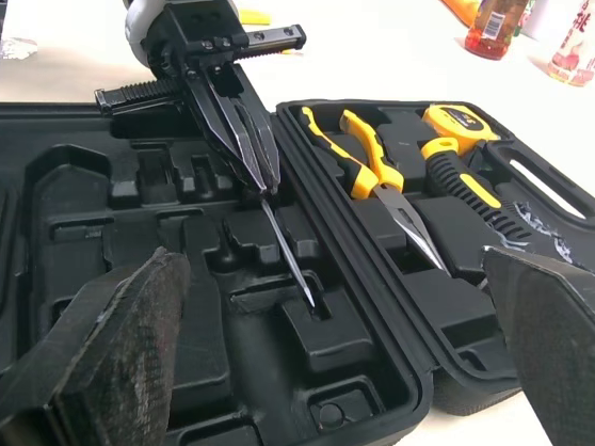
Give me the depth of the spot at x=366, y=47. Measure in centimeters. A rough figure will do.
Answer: ~52 centimeters
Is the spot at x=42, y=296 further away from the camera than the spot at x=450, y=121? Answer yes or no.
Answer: no
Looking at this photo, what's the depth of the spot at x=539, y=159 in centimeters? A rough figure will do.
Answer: ~30 centimeters
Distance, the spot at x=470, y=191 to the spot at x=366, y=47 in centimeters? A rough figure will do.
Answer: ~34 centimeters
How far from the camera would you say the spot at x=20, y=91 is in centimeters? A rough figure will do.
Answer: ~31 centimeters
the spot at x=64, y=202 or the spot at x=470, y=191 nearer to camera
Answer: the spot at x=64, y=202
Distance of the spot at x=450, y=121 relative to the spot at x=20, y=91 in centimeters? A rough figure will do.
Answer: ~32 centimeters
